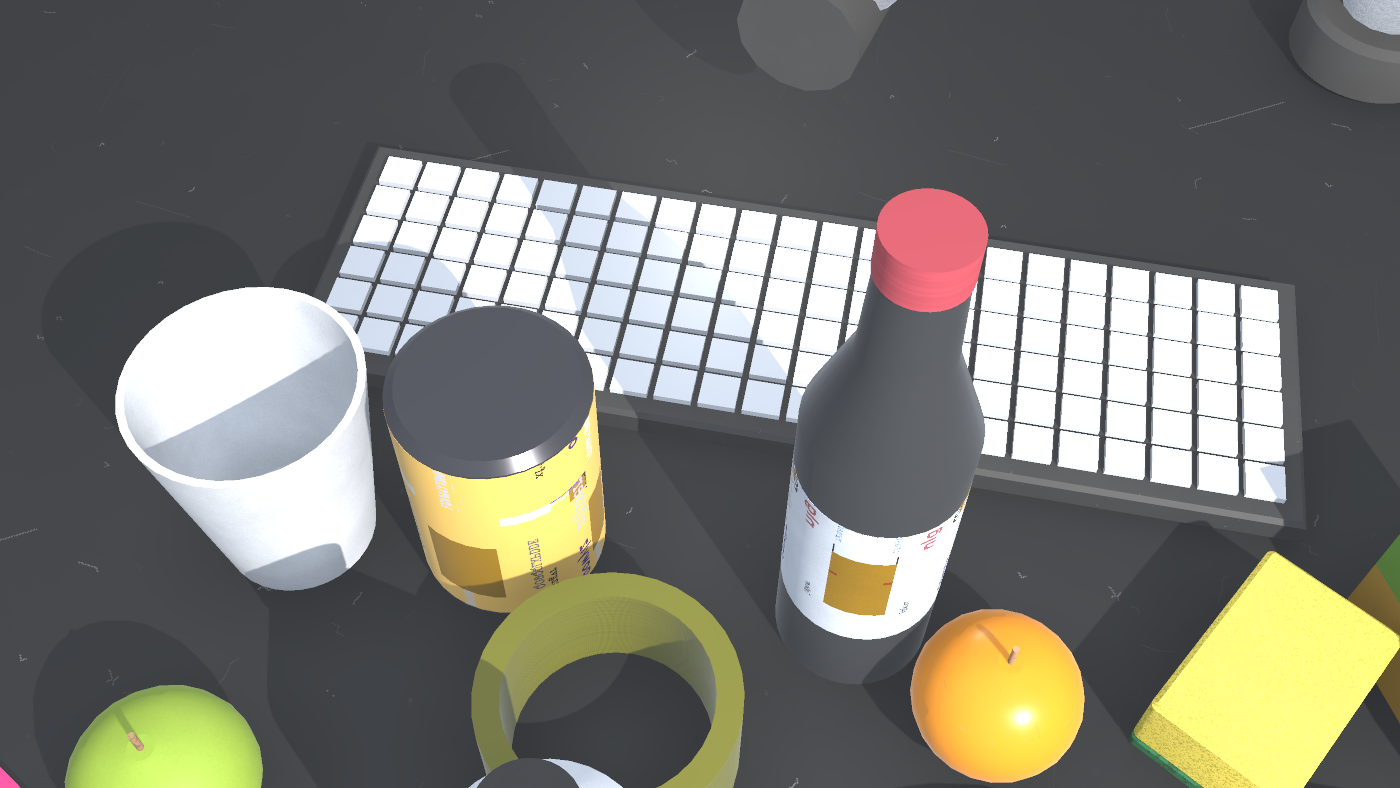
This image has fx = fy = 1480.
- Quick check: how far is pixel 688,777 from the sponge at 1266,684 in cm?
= 21.3
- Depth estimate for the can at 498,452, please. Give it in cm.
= 50.0
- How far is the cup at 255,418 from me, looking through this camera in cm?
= 59.5
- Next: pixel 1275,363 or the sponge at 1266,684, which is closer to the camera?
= sponge at 1266,684
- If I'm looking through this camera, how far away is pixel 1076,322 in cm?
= 65.4
